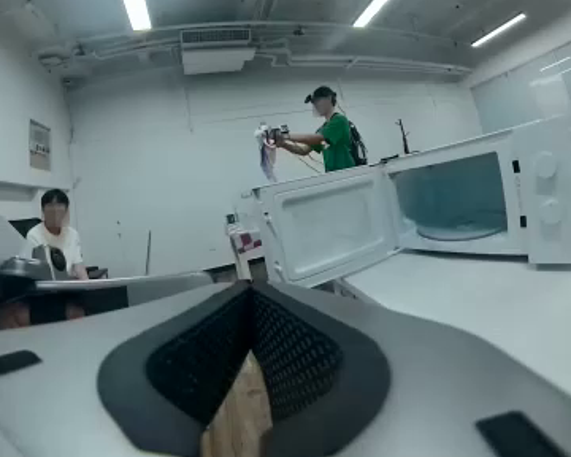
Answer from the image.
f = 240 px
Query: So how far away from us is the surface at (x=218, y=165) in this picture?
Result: It's about 3.16 m away.
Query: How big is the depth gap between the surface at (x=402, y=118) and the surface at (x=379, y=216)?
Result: Something like 3.29 m.
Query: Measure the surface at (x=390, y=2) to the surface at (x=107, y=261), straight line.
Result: About 5.86 m apart.
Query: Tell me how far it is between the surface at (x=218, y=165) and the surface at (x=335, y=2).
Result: That's roughly 3.08 m.
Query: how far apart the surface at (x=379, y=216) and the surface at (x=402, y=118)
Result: Around 4.27 m, point to point.
